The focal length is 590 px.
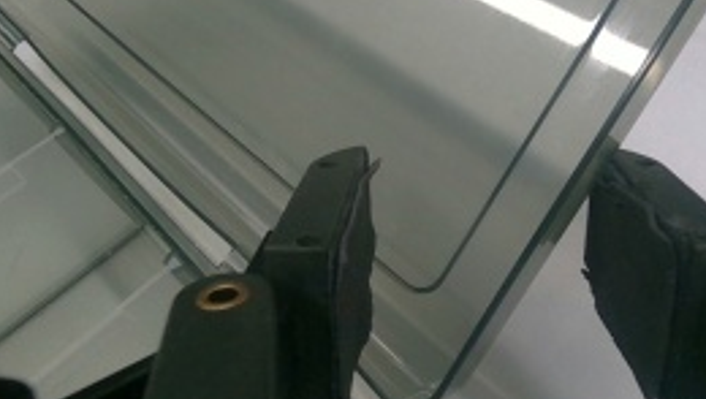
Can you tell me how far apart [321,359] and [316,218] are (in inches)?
0.71

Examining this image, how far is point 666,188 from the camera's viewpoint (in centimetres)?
8.0

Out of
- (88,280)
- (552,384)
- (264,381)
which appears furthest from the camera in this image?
(88,280)

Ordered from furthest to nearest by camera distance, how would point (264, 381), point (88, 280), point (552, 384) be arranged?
1. point (88, 280)
2. point (552, 384)
3. point (264, 381)

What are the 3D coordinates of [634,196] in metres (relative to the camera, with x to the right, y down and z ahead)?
(0.040, 0.000, 0.080)

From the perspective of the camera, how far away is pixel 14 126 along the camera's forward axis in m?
0.181

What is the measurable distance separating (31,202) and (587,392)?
131 millimetres

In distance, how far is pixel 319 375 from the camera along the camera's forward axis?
0.076 m

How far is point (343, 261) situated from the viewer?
0.077m

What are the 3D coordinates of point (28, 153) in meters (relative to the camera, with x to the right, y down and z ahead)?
(-0.069, -0.010, 0.135)

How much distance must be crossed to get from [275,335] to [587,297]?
0.100 m

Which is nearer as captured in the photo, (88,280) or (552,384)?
(552,384)

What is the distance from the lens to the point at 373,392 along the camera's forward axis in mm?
134

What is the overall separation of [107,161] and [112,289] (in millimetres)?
45

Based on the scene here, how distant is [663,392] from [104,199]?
0.132 metres

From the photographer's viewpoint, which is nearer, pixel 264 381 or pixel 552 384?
pixel 264 381

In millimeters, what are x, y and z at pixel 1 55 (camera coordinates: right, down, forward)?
(-88, -37, 158)

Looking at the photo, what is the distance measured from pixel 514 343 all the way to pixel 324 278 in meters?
0.080

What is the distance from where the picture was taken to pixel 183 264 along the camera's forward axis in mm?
95

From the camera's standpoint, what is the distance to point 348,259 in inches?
3.12

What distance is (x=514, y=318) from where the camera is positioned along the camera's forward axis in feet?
0.459

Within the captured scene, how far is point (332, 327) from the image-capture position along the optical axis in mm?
74
